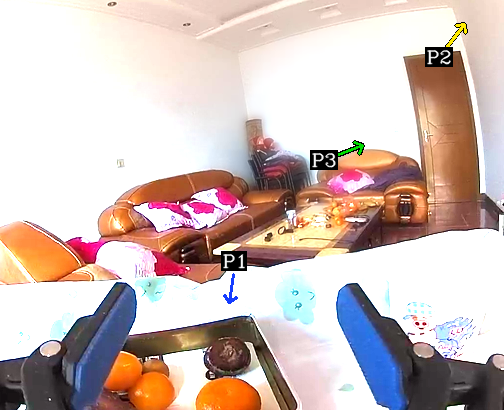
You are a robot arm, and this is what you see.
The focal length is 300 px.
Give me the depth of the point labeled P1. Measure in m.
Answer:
About 0.32 m
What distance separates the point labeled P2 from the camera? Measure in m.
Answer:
About 2.79 m
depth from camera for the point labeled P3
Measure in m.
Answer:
About 4.08 m
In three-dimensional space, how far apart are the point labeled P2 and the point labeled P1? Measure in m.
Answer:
About 4.59 m
